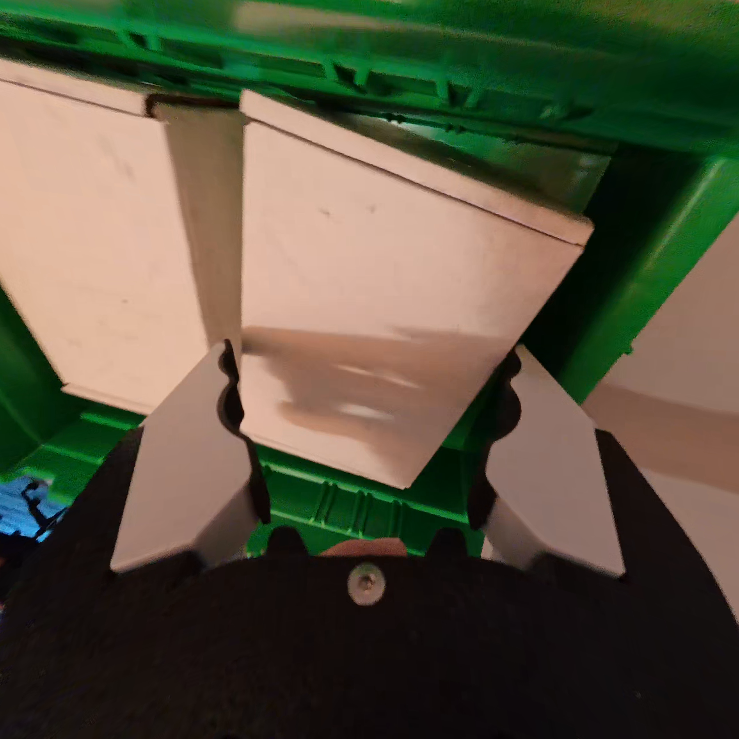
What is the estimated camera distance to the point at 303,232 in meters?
0.104

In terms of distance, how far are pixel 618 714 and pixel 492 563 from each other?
0.065 feet

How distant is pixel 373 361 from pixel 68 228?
0.132 metres

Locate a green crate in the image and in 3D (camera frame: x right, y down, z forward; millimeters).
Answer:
[400,34], at (5, -55, 52)

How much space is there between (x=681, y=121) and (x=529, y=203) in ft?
0.104

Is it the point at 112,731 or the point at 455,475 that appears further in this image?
the point at 455,475

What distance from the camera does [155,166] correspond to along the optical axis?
0.337 feet

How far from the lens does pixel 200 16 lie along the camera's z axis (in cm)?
5.9

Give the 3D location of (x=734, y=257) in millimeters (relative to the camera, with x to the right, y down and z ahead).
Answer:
(152, -46, 131)

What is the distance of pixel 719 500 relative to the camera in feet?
0.696

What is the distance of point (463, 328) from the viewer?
0.115m

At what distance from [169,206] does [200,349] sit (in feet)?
0.205

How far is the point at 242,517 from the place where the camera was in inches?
2.68

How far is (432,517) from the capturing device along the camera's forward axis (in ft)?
0.648

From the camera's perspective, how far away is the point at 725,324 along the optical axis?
0.481 ft

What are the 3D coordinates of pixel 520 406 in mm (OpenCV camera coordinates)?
(44, 11, 92)

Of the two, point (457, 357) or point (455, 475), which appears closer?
point (457, 357)

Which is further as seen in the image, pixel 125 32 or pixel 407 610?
pixel 125 32
